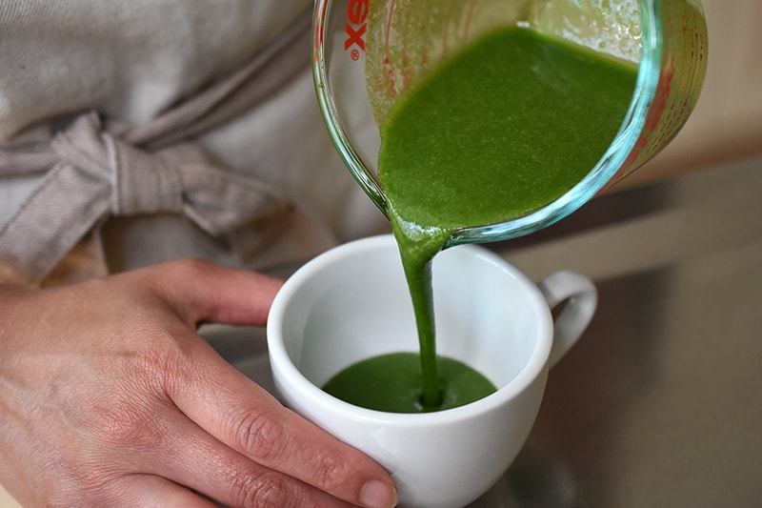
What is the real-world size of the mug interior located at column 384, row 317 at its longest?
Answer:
around 92mm
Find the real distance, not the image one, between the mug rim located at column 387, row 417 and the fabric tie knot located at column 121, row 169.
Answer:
around 176mm
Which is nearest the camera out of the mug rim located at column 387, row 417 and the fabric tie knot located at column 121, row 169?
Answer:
the mug rim
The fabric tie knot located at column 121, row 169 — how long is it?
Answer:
around 55mm
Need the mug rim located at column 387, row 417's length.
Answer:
around 87mm
